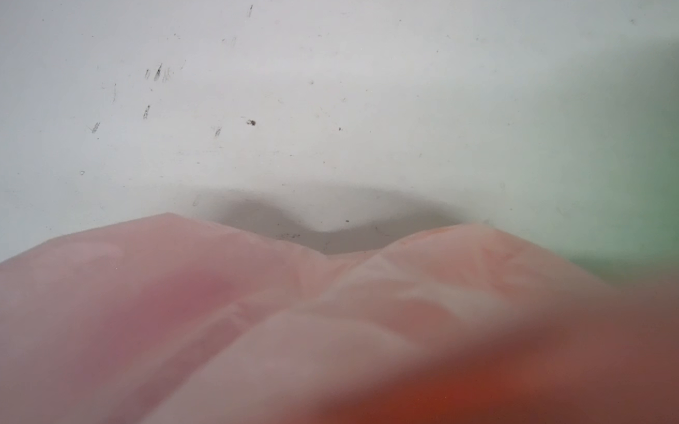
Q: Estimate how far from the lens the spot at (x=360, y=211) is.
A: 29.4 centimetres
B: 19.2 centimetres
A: B
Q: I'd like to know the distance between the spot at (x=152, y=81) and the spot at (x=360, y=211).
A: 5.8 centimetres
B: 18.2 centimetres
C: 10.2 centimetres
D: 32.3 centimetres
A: B
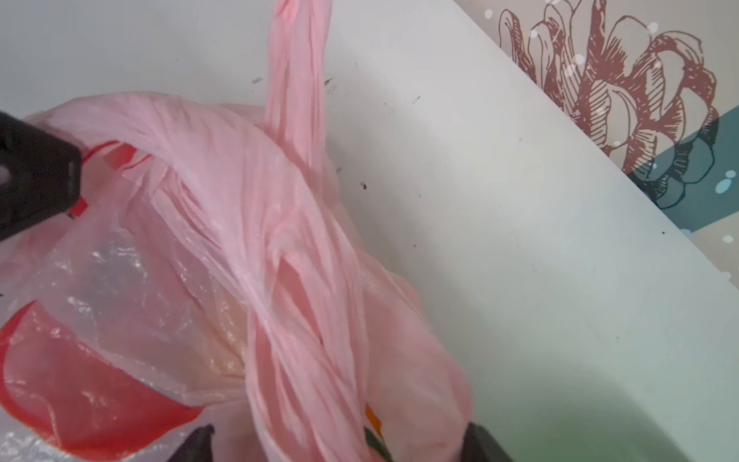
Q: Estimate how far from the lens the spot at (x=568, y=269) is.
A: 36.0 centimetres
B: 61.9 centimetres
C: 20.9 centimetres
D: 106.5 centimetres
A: A
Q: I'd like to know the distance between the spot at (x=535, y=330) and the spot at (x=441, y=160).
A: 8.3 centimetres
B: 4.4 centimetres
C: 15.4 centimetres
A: C
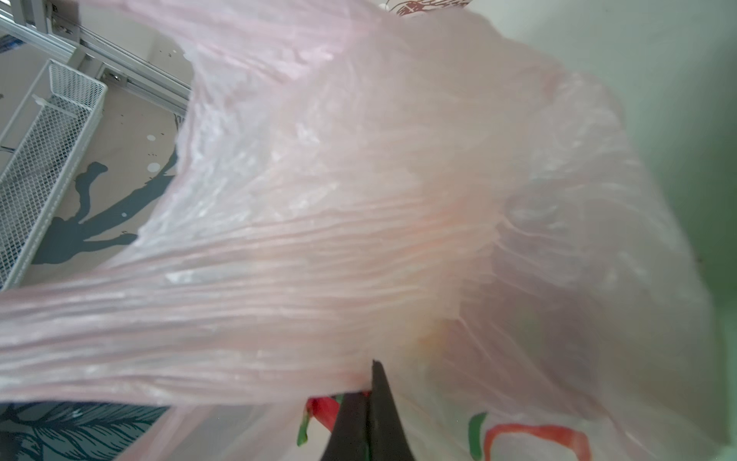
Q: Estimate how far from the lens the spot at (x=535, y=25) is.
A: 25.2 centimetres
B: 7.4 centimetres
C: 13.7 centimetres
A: A
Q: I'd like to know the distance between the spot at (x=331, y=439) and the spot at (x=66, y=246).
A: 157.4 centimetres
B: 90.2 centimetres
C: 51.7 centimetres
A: C
